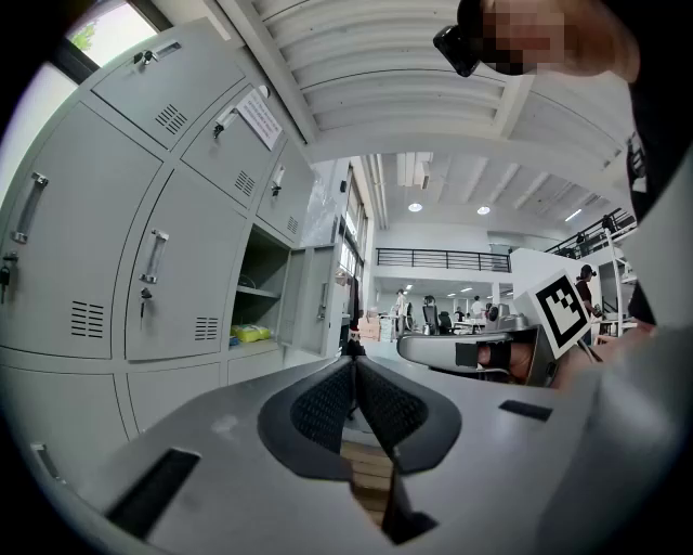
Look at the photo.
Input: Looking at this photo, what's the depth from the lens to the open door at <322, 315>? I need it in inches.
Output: 21.9
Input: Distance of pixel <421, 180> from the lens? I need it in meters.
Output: 4.518
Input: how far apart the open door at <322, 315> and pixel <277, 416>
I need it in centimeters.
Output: 52.8
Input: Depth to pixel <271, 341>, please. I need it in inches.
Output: 24.8
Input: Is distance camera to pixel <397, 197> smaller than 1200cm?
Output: yes
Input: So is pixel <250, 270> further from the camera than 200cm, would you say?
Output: no
